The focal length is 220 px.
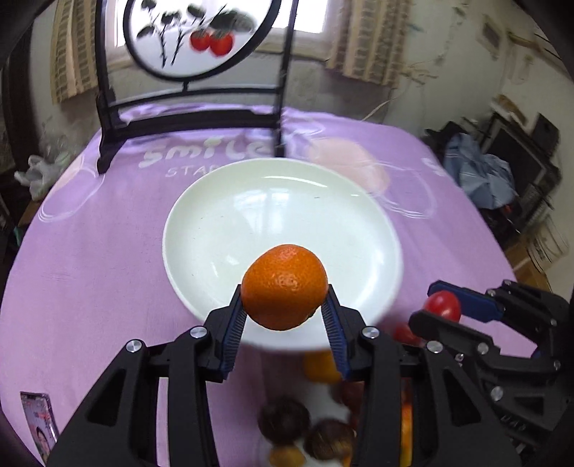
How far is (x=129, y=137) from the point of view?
1.084 ft

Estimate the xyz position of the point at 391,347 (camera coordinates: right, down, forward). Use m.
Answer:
(0.039, 0.040, 0.066)

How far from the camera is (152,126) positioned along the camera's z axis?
1.091ft

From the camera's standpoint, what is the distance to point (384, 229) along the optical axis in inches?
9.89

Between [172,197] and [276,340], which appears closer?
[276,340]

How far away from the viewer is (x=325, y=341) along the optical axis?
0.159m

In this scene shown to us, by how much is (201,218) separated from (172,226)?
43 mm

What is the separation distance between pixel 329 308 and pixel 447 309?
0.073m

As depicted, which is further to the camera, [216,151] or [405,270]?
[216,151]

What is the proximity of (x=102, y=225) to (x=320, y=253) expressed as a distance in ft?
0.951

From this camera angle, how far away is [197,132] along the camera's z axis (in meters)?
0.387

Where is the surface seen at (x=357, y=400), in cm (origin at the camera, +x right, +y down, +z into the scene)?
(5.8, 12.7, 12.9)

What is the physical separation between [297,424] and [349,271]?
0.166m

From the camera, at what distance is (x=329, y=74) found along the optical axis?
0.808m

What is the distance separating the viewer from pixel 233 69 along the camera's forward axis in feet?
2.437

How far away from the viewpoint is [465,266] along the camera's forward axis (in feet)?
0.866

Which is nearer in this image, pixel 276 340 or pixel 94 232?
pixel 276 340
